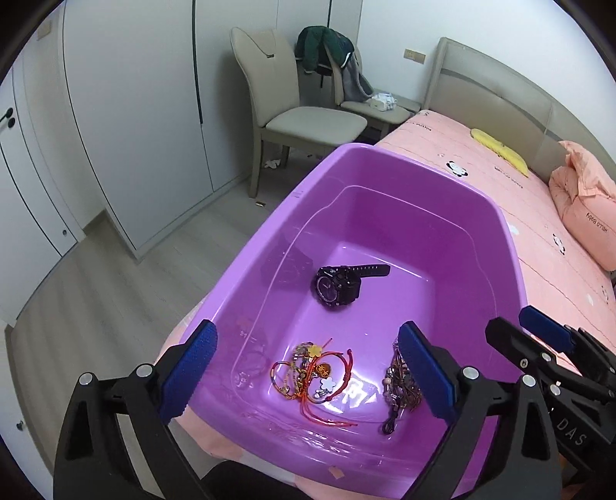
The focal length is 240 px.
<question>Which lies at a shorter distance from the camera: the surface at (158, 366) or the surface at (203, 89)? Answer in a sentence.</question>
<answer>The surface at (158, 366) and the surface at (203, 89) differ in depth, and the closer of them is the surface at (158, 366).</answer>
<question>How far away does the surface at (460, 122) sit from the point where this was shot? Answer in a sentence.</question>
<answer>The range from the camera to the surface at (460, 122) is 1222 millimetres.</answer>
<question>Say the depth of the surface at (266, 62). Answer in a sentence.</question>
<answer>The range from the camera to the surface at (266, 62) is 739 millimetres.</answer>
<question>Camera distance of the surface at (360, 260)? Answer in a sentence.</question>
<answer>The distance from the camera to the surface at (360, 260) is 407 millimetres.</answer>
<question>I'm checking: the surface at (200, 405) further than 50 millimetres from the camera? Reply YES or NO.</question>
<answer>YES</answer>
<question>what depth is the surface at (354, 445) at
Answer in a sentence.</question>
<answer>Along the camera's viewing axis, the surface at (354, 445) is 218 millimetres out.</answer>
<question>Give me the direct distance from the surface at (158, 366) to the surface at (460, 122). Answer in a sentence.</question>
<answer>The Euclidean distance from the surface at (158, 366) to the surface at (460, 122) measures 1908 millimetres.</answer>
